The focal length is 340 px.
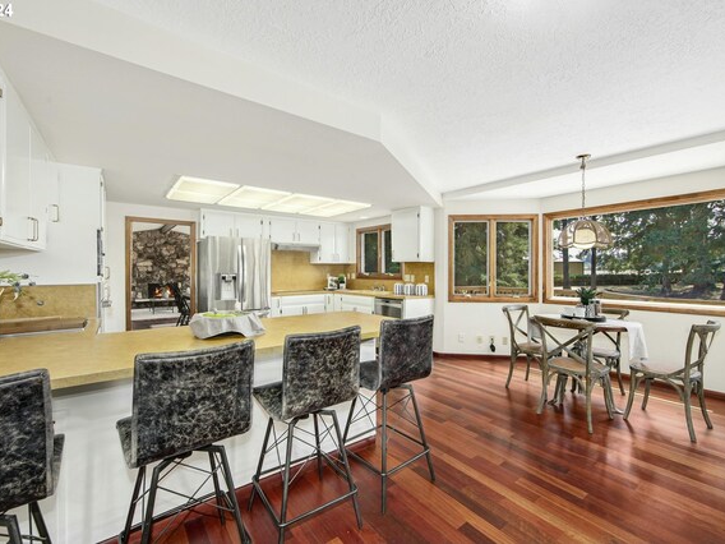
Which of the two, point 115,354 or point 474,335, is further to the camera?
point 474,335

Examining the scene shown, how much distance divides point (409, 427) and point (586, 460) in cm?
128

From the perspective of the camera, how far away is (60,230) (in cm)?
273

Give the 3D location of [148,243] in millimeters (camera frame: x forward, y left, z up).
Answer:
(8676, 5408, 733)

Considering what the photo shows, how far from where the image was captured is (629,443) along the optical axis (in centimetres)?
263

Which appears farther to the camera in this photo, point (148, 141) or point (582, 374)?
point (582, 374)

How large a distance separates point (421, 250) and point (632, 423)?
3033 mm

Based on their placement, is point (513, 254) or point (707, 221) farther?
point (513, 254)

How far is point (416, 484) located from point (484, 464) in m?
0.55

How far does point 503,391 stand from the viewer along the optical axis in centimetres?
372

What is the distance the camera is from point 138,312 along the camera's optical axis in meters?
8.29

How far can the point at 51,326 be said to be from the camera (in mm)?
2448

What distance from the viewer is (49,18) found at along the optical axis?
1.29m

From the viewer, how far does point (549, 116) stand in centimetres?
248

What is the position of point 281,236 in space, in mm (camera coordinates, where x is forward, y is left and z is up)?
(5762, 1364, 595)

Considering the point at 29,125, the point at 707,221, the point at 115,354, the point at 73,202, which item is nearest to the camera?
the point at 115,354

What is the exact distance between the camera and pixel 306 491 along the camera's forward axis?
6.84 ft

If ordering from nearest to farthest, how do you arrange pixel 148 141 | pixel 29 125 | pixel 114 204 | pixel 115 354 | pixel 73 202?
pixel 115 354 → pixel 29 125 → pixel 148 141 → pixel 73 202 → pixel 114 204

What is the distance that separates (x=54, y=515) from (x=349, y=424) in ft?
4.89

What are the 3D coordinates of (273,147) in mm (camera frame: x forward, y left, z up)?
(2529, 655, 921)

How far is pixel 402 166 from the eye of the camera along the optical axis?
9.79ft

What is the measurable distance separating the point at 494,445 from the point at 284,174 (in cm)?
293

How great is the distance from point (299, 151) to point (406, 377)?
1808mm
